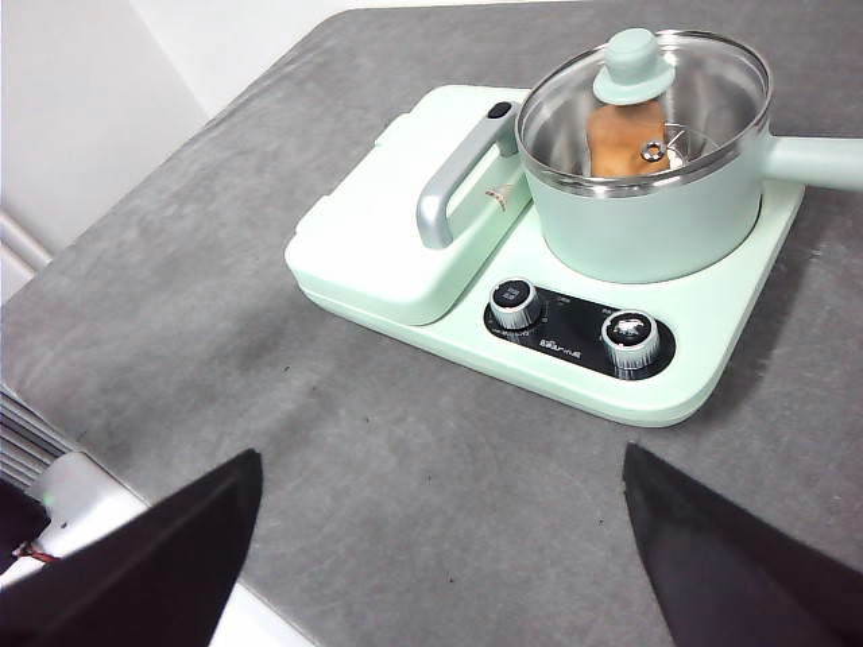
> Report fingertip-to-lid at (711, 81) range.
(a) 1.12 m (b) 0.39 m (c) 1.89 m (d) 0.66 m
b
